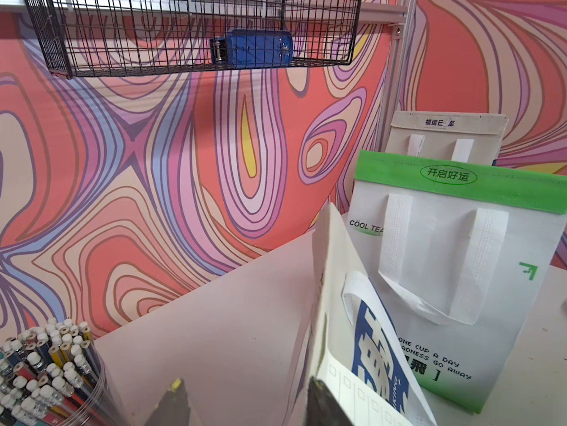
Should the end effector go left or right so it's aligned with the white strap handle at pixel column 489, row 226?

Relative to the gripper, the white strap handle at pixel column 489, row 226 is on the right.

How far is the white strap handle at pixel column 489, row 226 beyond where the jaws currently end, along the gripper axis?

To be level with the white strap handle at pixel column 489, row 226, the gripper must still advance 191 millimetres.

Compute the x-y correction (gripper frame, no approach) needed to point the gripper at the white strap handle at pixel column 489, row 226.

To line the gripper up with the white strap handle at pixel column 489, row 226 in its own frame, it should move 242 millimetres right and 33 millimetres down.

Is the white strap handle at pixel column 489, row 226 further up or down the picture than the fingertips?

In the picture, the white strap handle at pixel column 489, row 226 appears further up.

